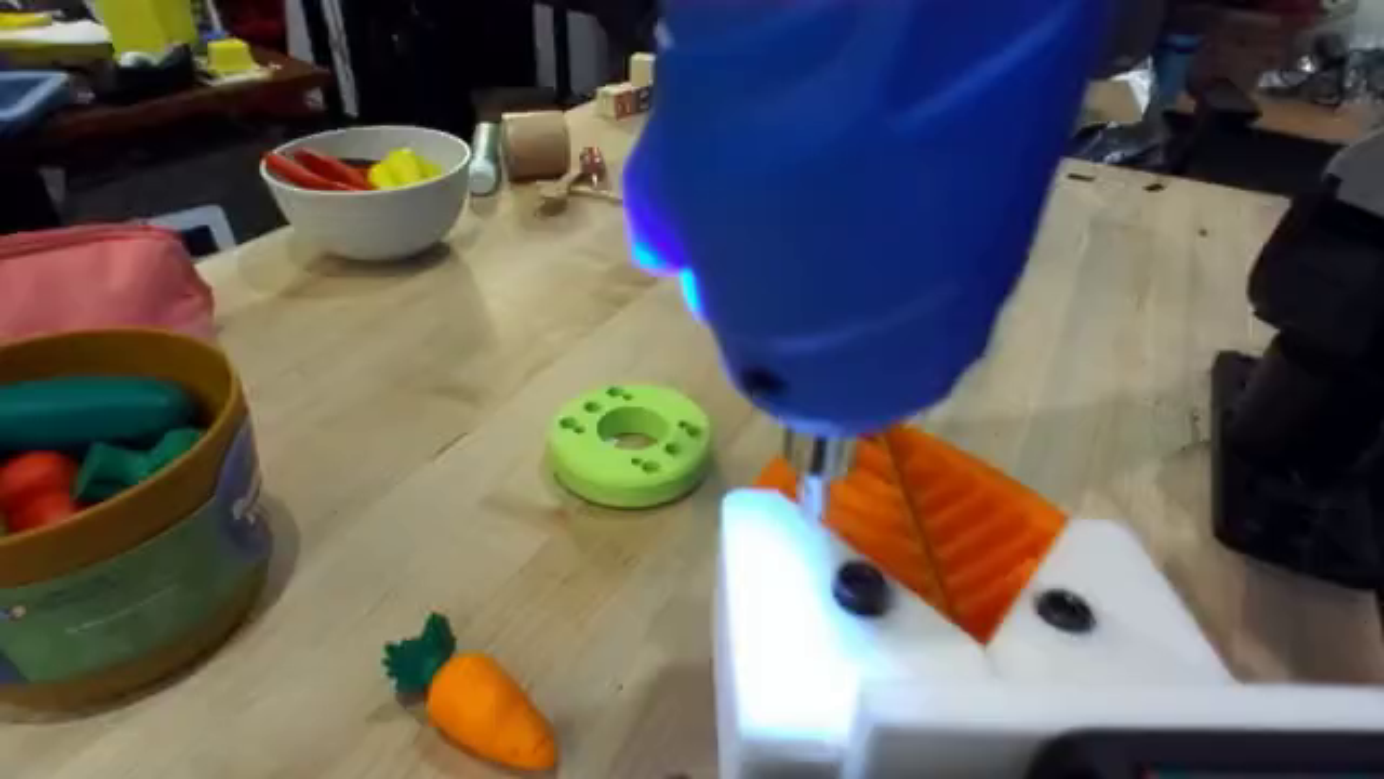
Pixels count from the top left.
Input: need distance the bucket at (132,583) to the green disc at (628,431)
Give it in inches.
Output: It's about 9.3 inches.
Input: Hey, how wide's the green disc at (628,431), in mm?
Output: Roughly 85 millimetres.
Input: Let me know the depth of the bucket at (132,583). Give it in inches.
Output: It's roughly 10.9 inches from the lens.
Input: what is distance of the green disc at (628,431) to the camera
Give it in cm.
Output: It's roughly 44.4 centimetres from the lens.
